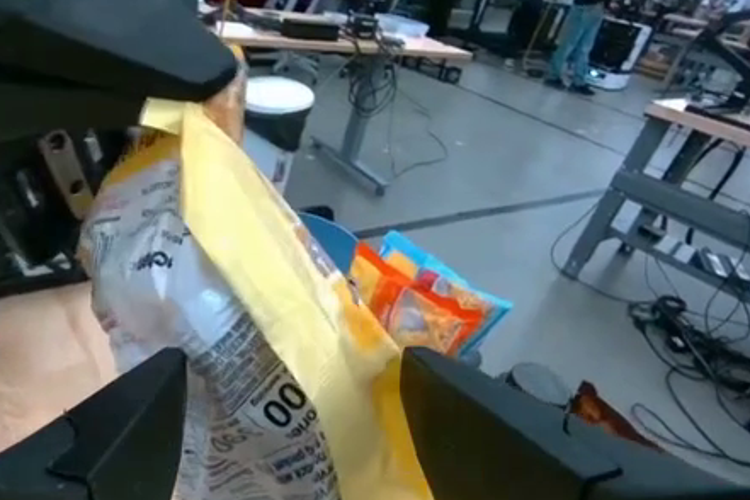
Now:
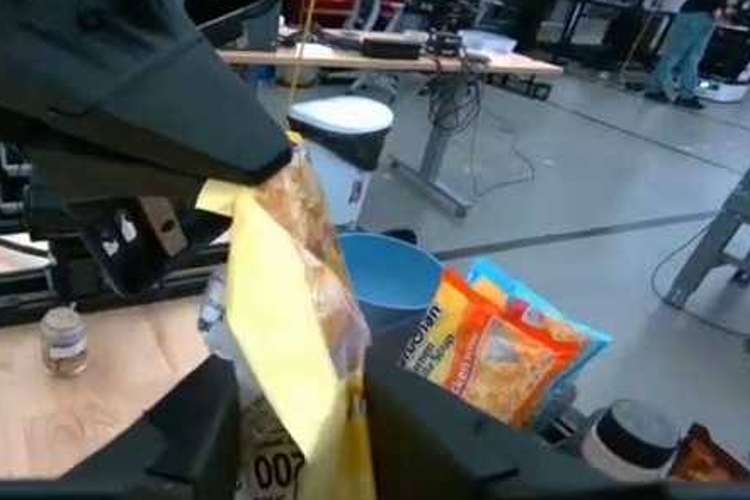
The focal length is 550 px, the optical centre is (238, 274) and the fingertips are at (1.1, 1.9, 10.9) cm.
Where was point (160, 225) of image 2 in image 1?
[68, 185]
